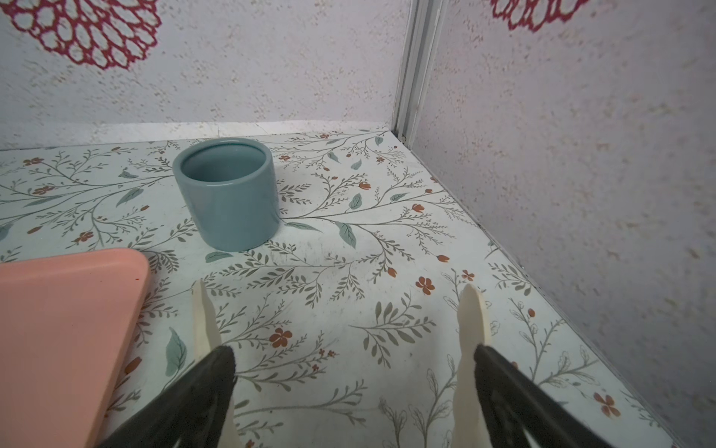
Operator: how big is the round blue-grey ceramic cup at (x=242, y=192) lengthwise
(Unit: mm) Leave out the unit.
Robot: 99
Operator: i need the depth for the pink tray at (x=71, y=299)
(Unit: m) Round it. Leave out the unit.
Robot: 0.19
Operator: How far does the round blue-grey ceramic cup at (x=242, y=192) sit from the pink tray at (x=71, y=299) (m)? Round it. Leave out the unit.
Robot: 0.15
